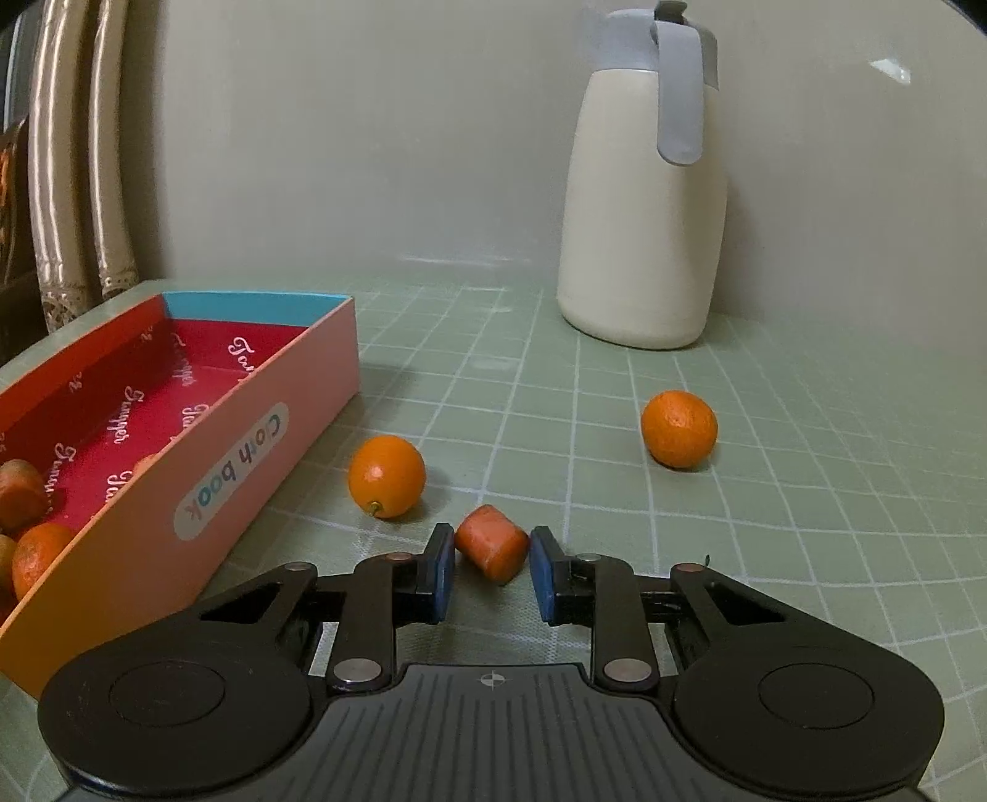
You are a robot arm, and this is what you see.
- Please work out how wide the orange at pixel (385, 480) is.
(A) 16 mm (B) 30 mm
- B
- Which one is more distant from the lens: the orange at pixel (385, 480) or the cream thermos jug at pixel (646, 193)?
(A) the cream thermos jug (B) the orange
- A
- Tell me the distance between the orange at pixel (385, 480) and the cream thermos jug at pixel (646, 193).
(A) 247 mm (B) 68 mm (C) 130 mm (D) 36 mm
- A
